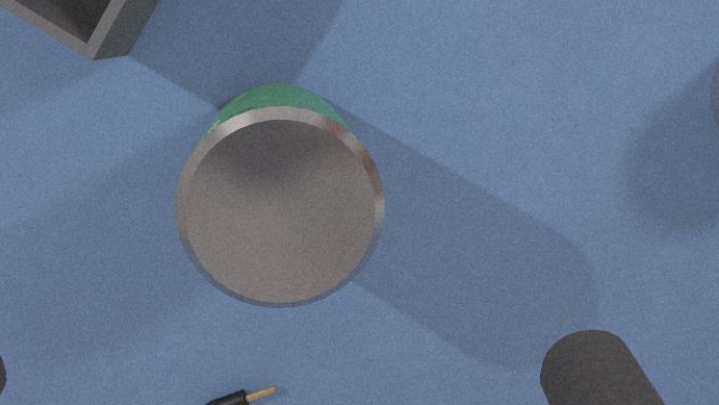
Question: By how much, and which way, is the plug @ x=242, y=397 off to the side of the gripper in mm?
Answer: Close to 34 millimeters left.

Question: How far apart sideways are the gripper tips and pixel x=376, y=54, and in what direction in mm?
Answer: Roughly 37 millimeters right.

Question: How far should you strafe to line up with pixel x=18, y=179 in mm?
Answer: Close to 147 millimeters left.

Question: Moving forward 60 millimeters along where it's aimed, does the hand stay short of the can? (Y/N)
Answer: Y

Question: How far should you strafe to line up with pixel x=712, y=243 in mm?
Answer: 232 millimeters right, roughly.

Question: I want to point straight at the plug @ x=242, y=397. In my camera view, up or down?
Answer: Nudge it down.

